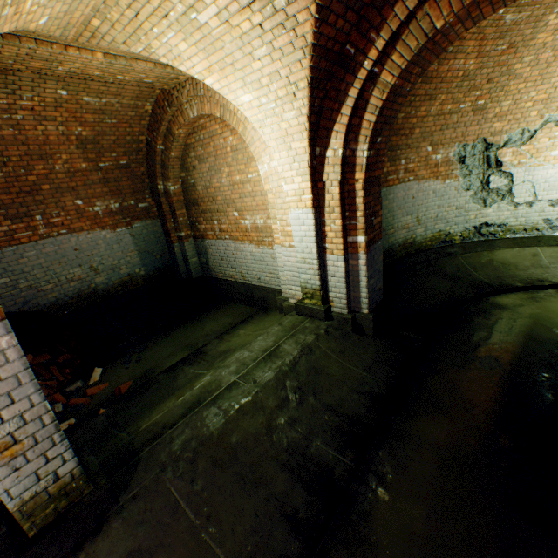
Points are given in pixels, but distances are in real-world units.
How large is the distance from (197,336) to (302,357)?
2799mm

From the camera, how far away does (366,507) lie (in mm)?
2502

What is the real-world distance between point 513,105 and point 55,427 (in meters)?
8.65

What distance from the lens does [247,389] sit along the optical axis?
3.46m

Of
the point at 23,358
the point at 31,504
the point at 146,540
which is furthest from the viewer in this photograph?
the point at 146,540

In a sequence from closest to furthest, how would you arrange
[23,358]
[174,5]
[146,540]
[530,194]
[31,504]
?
[23,358] → [31,504] → [146,540] → [174,5] → [530,194]

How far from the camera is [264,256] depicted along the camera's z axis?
605cm

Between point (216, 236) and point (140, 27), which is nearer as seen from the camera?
point (140, 27)

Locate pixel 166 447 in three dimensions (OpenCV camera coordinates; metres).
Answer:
(-1.14, 1.71, 2.83)

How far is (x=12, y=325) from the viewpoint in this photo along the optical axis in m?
5.11

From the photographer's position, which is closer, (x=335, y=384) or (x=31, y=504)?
(x=31, y=504)

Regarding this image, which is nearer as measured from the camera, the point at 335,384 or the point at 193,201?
the point at 335,384

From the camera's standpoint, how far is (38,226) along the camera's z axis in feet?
18.4

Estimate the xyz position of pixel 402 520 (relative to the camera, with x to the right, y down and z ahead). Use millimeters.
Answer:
(1050, 2060, 2375)

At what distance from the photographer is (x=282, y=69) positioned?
127 inches

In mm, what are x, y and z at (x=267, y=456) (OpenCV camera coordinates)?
(-121, 1822, 2865)

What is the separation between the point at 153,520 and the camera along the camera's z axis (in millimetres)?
2316

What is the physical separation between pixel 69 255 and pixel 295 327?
17.1ft

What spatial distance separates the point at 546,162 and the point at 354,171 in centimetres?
528

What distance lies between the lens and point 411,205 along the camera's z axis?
626cm

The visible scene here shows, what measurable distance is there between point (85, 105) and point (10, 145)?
1413 millimetres

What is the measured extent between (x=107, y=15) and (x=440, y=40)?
12.1 feet

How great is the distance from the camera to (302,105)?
346cm
